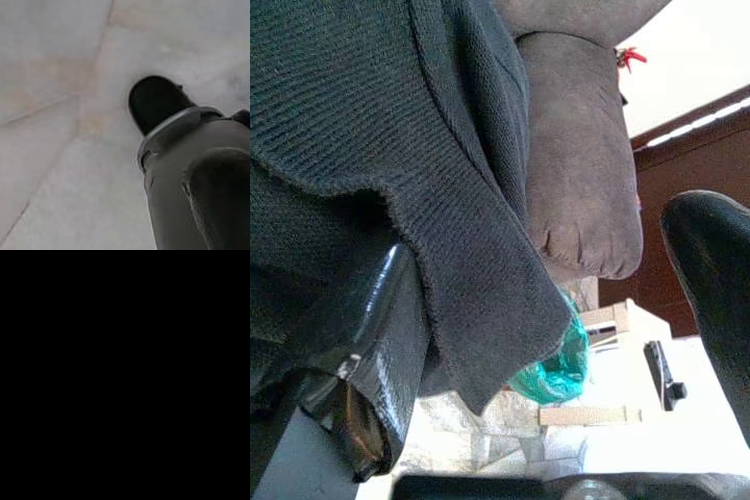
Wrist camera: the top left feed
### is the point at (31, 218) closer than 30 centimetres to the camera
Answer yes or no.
No.

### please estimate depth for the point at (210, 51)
61.8 centimetres.

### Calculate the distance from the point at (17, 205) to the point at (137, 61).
24.6 centimetres.

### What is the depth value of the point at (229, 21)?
61.5 centimetres.

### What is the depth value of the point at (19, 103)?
62.0 centimetres.

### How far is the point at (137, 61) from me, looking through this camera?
61.6 centimetres.

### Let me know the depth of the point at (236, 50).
61.9 centimetres.

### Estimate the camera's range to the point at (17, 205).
63.3 centimetres.

